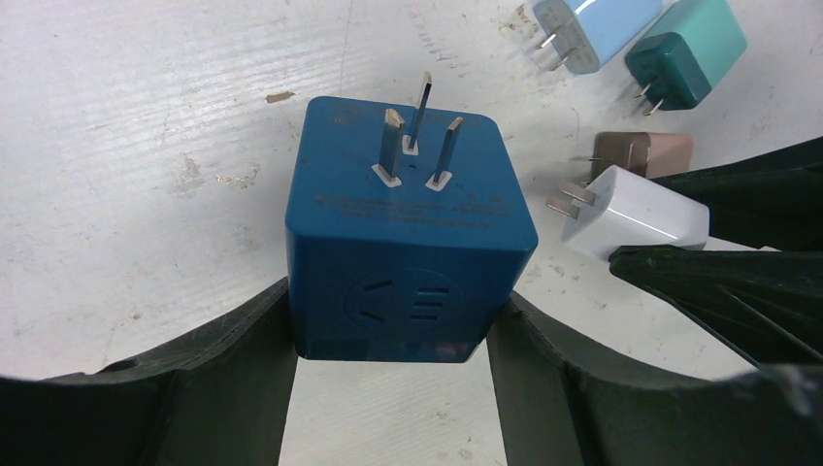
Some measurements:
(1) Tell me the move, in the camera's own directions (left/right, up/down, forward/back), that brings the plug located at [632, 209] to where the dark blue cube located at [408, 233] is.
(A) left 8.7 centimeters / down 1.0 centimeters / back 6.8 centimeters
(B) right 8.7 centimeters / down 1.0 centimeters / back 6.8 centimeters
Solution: A
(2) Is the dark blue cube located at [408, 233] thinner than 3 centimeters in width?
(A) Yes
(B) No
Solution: B
